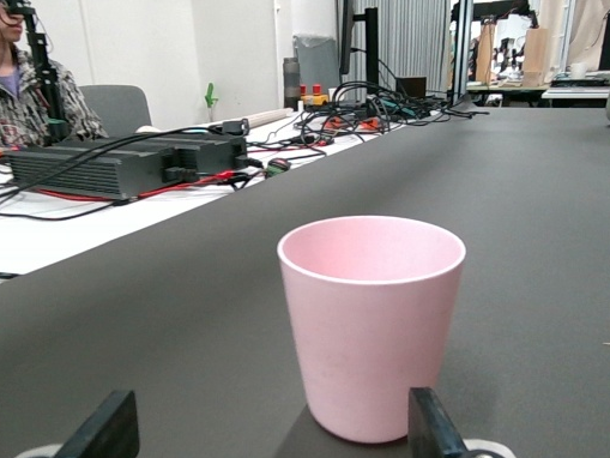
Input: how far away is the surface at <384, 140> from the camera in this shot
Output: 1008 millimetres, roughly.
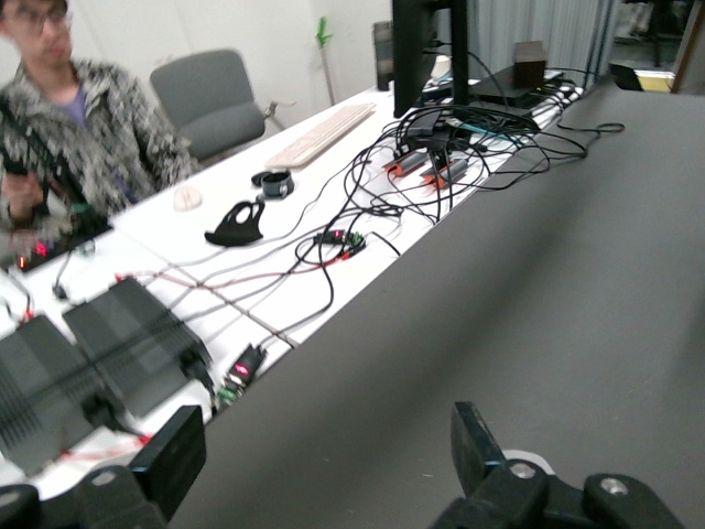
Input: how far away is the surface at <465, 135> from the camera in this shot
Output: 1004 millimetres, roughly.
